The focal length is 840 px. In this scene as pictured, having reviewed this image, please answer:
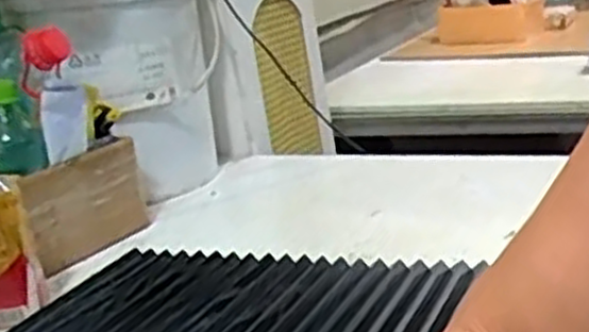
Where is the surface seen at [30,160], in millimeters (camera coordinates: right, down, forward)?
(-311, -6, 1059)

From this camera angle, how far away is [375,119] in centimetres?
193.9

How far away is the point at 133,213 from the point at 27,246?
0.257 m

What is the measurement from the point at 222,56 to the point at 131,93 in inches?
8.42

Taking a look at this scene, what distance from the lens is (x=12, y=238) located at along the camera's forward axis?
2.960 feet

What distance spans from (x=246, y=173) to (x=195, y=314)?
0.708 meters

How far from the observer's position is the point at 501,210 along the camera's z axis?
1.048m

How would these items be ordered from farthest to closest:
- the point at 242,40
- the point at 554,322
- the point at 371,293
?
the point at 242,40 > the point at 371,293 > the point at 554,322

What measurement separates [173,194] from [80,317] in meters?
0.585

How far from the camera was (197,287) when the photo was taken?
30.29 inches

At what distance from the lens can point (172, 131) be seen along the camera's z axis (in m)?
1.285

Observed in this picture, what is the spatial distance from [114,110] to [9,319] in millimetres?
361

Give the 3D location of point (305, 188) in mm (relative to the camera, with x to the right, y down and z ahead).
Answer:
(18, 35, 1299)

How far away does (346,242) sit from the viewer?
1.041 metres

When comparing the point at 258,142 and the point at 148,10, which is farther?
the point at 258,142

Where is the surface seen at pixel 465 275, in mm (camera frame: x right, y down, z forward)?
(148, 95, 717)

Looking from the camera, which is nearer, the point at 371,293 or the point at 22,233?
the point at 371,293

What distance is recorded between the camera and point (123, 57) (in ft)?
4.041

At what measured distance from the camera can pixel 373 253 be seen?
1.025m

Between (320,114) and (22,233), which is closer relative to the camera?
(22,233)

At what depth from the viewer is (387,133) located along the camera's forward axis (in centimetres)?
192.0

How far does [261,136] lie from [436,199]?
0.488m

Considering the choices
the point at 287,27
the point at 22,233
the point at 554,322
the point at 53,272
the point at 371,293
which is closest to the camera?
the point at 554,322
